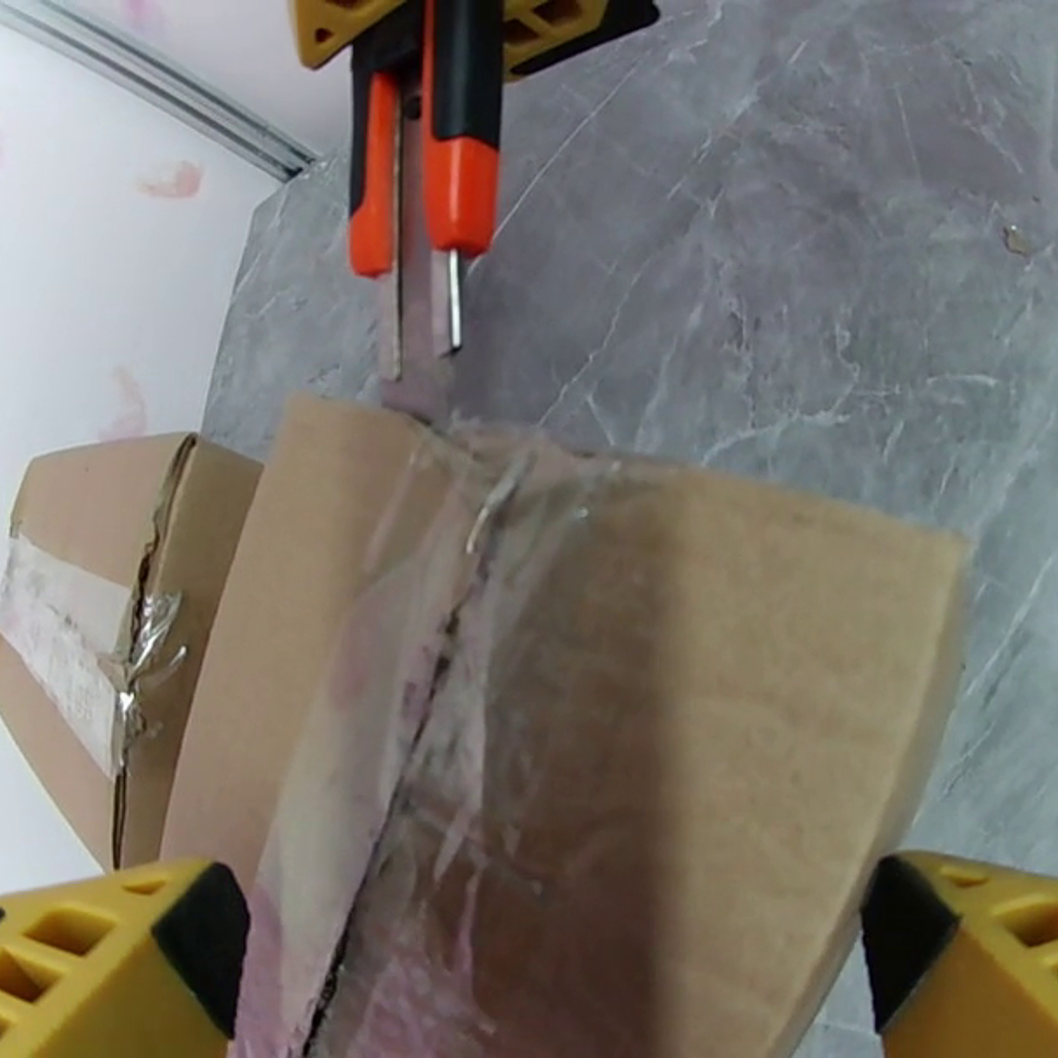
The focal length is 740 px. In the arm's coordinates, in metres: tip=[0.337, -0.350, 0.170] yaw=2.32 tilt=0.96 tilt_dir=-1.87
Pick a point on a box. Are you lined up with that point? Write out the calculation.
Box: pixel (611, 731)
Spot straight below the gripper: (576, 905)
Gap right in the image ≈ 0.007 m
Gap up in the image ≈ 0.024 m
Image right, in the arm's axes = (cos(yaw), sin(yaw)) = (cos(2.32), sin(2.32)) = (-0.681, 0.732)
Image up, in the arm's axes = (-sin(yaw), cos(yaw)) = (-0.732, -0.681)
Move = gap right × image right + gap up × image up = 0.007 × (-0.681, 0.732) + 0.024 × (-0.732, -0.681) = (-0.022, -0.011) m
Goal = tip + move = (0.337, -0.350) + (-0.022, -0.011) = (0.315, -0.361) m
Length of the move = √((-0.022)² + (-0.011)²) = 0.025 m
Lined up (within 0.02 m)? 0.025 ≥ 0.02, so no
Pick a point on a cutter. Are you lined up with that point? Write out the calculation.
Cutter: pixel (444, 192)
Spot straight below the gripper: (576, 905)
Gap right in the image ≈ -0.012 m
Gap up in the image ≈ 0.109 m
Image right, in the arm's axes = (cos(yaw), sin(yaw)) = (cos(2.32), sin(2.32)) = (-0.681, 0.732)
Image up, in the arm's axes = (-sin(yaw), cos(yaw)) = (-0.732, -0.681)
Move = gap right × image right + gap up × image up = -0.012 × (-0.681, 0.732) + 0.109 × (-0.732, -0.681) = (-0.072, -0.083) m
Goal = tip + move = (0.337, -0.350) + (-0.072, -0.083) = (0.265, -0.433) m
Length of the move = √((-0.072)² + (-0.083)²) = 0.110 m
Lined up (within 0.02 m)? 0.110 ≥ 0.02, so no
